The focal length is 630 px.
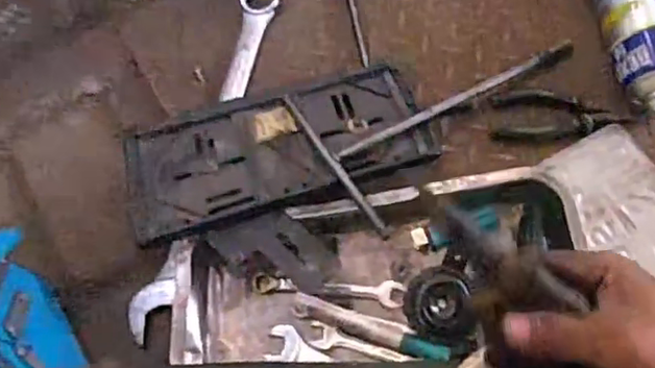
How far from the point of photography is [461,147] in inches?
24.47

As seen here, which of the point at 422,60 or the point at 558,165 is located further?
the point at 422,60

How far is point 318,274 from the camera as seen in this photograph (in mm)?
588

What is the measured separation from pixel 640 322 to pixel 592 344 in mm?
27

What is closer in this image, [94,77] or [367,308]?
[367,308]

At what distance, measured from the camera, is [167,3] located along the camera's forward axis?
0.745 m

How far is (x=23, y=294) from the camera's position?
56.3cm

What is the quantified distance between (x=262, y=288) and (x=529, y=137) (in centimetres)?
29.7

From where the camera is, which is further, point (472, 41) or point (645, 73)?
point (472, 41)

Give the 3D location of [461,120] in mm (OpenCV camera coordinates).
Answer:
(139, -66, 633)

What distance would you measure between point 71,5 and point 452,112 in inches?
16.88

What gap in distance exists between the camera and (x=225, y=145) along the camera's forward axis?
2.070 ft

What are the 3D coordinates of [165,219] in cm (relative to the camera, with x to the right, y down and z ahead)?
(-14.0, 2.9, 58.6)

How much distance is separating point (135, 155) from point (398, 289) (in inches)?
11.06

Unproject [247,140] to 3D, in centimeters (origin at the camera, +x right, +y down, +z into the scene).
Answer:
(-7.6, -4.5, 63.2)

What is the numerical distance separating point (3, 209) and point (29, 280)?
0.463ft

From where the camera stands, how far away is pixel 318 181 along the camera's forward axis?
0.590 metres

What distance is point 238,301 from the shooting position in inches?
23.92

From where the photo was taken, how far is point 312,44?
27.58 inches

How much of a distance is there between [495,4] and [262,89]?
11.26 inches

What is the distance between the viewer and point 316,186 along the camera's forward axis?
58.6 cm
